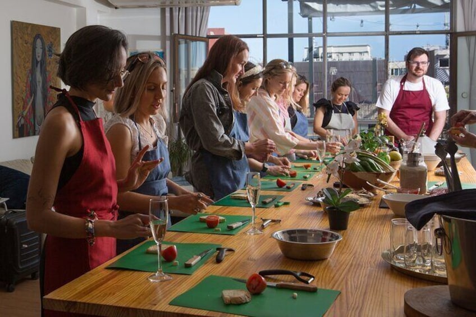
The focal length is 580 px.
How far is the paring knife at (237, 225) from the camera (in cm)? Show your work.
Edge pixels: (226, 228), (250, 220)
Real span across the view ≈ 9.4 cm
Apparent span = √((250 − 226)² + (228 − 220)²) = 25 px
Distance from the camera = focal length × real span ÷ apparent span = 580 × 9.4 ÷ 25 = 218.1 cm
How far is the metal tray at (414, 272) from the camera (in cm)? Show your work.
Edge pixels: (381, 255), (446, 283)
Real span across the view ≈ 19.1 cm
Apparent span = √((446 − 381)² + (283 − 255)²) = 71 px
Distance from the camera = focal length × real span ÷ apparent span = 580 × 19.1 ÷ 71 = 156.0 cm
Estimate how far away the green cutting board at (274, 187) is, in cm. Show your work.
Edge pixels: (260, 181), (301, 184)
Real span across the view ≈ 23.4 cm
Apparent span = √((301 − 260)² + (184 − 181)²) = 41 px
Distance from the camera = focal length × real span ÷ apparent span = 580 × 23.4 ÷ 41 = 331.0 cm
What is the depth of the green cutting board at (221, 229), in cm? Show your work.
Edge pixels: (174, 223), (245, 227)
Real span across the view ≈ 27.3 cm
Apparent span = √((245 − 174)² + (227 − 223)²) = 71 px
Distance from the camera = focal length × real span ÷ apparent span = 580 × 27.3 ÷ 71 = 223.0 cm
